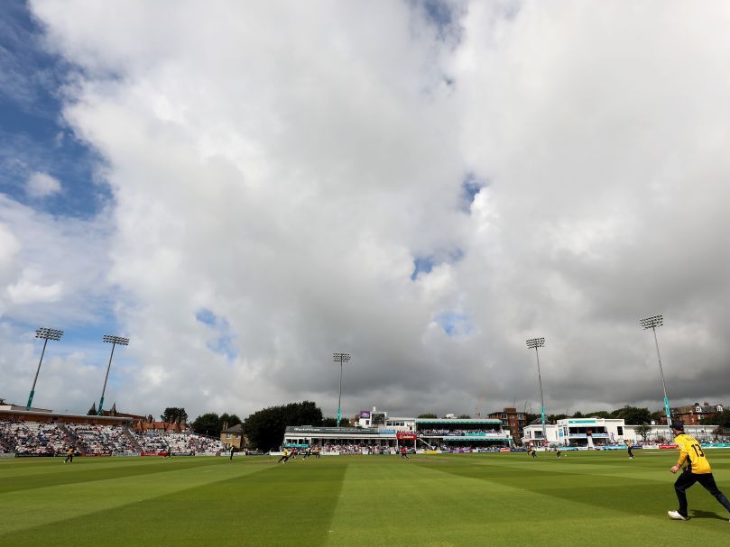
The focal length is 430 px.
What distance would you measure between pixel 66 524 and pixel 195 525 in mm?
3502

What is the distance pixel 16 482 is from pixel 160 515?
58.1ft

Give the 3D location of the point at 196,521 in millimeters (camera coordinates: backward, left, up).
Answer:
(-10941, 4260, -6333)

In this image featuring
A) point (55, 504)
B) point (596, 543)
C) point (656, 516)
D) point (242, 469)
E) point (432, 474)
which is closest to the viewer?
point (596, 543)

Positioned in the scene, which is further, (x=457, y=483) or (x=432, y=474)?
(x=432, y=474)

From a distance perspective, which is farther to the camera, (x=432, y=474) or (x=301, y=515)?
(x=432, y=474)

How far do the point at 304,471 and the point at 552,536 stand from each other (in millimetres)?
25570

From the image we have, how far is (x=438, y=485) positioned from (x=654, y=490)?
8.39 meters

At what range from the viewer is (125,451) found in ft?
256

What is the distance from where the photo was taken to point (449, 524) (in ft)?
32.2

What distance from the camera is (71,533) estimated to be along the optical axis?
9680 millimetres

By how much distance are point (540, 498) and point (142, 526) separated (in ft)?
38.9

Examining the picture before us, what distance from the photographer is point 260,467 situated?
37390 mm

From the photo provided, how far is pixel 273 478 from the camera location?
25051mm

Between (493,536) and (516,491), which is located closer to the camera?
(493,536)

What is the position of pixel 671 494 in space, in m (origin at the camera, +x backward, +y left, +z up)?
(-14.22, -10.43, -7.55)

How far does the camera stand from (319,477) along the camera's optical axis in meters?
25.4

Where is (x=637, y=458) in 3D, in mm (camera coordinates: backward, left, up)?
(-43082, -28005, -19128)

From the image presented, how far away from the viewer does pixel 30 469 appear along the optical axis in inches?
1321

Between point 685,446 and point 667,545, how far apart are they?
9.47 feet

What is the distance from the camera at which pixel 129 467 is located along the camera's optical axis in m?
37.7

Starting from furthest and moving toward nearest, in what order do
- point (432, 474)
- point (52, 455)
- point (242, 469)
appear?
point (52, 455), point (242, 469), point (432, 474)

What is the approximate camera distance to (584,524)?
948 cm
